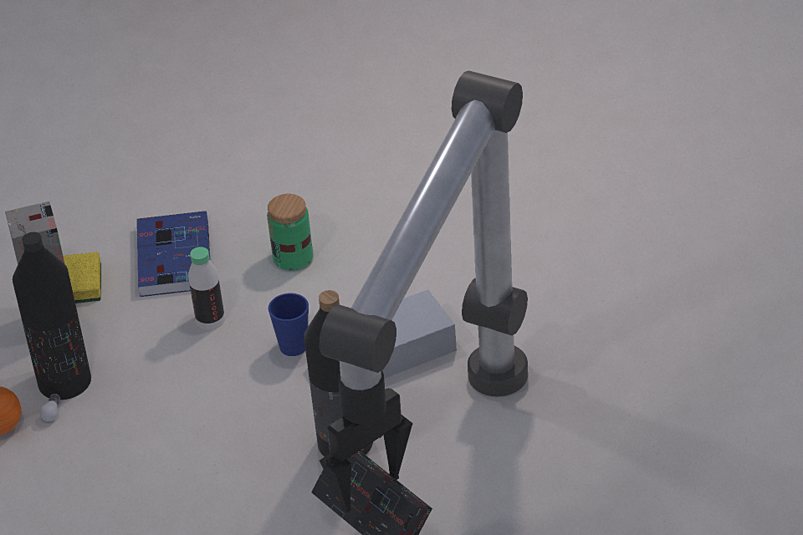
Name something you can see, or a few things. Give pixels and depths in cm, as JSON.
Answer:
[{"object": "book", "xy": [169, 251], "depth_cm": 382.1}, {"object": "box", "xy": [375, 501], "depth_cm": 318.0}]

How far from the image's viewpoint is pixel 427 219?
3.072 metres

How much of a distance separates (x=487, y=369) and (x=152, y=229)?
69.9 centimetres

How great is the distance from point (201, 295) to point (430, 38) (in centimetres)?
88.4

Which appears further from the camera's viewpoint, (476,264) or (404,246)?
(476,264)

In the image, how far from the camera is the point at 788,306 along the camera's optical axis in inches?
143.92

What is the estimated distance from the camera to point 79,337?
3550 millimetres

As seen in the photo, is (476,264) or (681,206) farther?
(681,206)

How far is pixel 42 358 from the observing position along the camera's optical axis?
3540mm

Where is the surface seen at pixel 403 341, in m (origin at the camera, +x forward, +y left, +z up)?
(3.564, -0.003, -0.119)

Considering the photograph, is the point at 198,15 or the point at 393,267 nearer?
the point at 393,267

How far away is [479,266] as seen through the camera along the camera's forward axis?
3392 mm

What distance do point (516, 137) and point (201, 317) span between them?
28.28 inches

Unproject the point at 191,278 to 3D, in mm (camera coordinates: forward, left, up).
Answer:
(3637, 345, -19)

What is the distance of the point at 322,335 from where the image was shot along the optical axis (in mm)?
2981

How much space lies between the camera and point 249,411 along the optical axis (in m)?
3.552

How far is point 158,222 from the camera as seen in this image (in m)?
3.879

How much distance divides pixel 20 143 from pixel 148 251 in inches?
17.43
